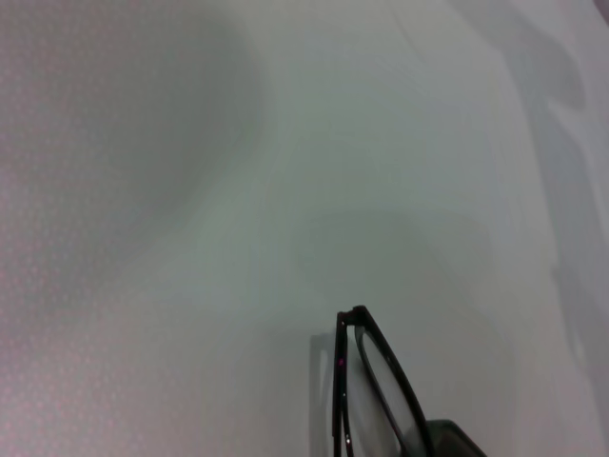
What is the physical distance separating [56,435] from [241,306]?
0.225 feet

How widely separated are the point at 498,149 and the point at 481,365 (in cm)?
12.8

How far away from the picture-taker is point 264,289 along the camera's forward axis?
208mm

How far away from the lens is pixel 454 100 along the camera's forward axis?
0.321 meters

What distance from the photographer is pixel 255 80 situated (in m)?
0.235

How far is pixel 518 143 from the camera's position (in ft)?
1.152

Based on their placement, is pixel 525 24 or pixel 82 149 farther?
pixel 525 24

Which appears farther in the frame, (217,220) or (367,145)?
(367,145)

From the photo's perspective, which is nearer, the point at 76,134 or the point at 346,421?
the point at 76,134

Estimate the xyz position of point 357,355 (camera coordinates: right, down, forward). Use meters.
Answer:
(0.019, 0.050, 0.231)

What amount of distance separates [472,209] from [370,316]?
0.101 m

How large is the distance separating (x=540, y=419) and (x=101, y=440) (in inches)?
8.70

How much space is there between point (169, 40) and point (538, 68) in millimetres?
277

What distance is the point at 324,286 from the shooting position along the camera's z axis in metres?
0.226

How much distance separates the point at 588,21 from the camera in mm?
477

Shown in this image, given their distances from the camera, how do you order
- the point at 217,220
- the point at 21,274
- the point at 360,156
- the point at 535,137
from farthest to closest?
1. the point at 535,137
2. the point at 360,156
3. the point at 217,220
4. the point at 21,274

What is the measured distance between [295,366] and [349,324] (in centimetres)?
3.2

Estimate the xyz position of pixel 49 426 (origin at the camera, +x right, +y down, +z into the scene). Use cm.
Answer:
(-7.1, 5.3, 15.8)

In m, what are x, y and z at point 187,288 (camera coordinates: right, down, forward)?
(-0.041, 0.019, 0.192)

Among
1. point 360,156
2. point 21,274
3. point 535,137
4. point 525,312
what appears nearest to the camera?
point 21,274

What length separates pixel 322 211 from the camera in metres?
0.236

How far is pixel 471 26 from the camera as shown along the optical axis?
0.355 meters

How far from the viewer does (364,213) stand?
0.826 feet
